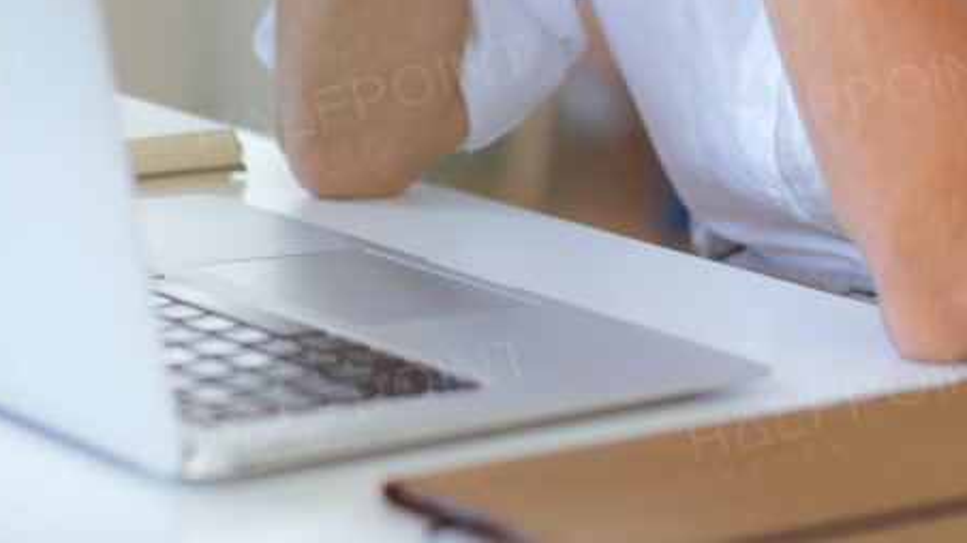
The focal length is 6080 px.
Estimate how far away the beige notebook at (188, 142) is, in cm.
225.2
